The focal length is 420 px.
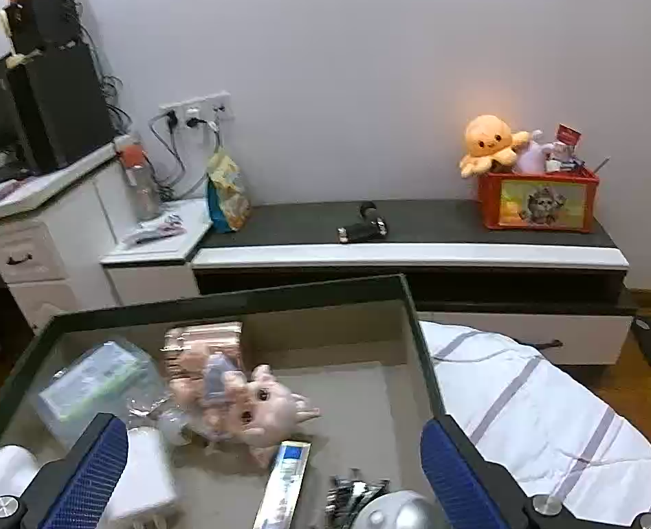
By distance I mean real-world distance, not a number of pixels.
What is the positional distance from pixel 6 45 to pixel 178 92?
2.756ft

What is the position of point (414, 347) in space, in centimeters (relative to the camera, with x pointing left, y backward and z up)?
(-5.5, -25.1, -5.0)

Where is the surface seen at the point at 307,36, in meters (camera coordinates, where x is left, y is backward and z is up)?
(0.033, -1.106, 0.665)

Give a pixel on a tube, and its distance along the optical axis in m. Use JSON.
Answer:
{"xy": [280, 508], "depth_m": 0.181}

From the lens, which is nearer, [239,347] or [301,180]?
[239,347]

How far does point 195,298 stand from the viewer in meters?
0.290

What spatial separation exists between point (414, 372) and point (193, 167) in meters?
1.274

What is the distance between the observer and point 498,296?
3.258ft

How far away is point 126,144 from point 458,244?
3.505ft

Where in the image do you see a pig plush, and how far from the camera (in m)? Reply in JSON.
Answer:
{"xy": [267, 407], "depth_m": 0.220}

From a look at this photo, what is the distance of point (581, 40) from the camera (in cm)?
95.6

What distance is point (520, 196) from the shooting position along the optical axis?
1.026m

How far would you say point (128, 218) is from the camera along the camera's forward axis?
1287 millimetres

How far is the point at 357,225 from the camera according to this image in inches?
43.39

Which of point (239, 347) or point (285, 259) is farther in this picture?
point (285, 259)

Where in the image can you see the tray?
[425, 345]

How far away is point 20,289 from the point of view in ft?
3.443

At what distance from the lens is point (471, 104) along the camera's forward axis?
44.65 inches

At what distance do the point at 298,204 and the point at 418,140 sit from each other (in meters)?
0.434

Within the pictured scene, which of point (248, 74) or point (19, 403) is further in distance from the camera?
point (248, 74)
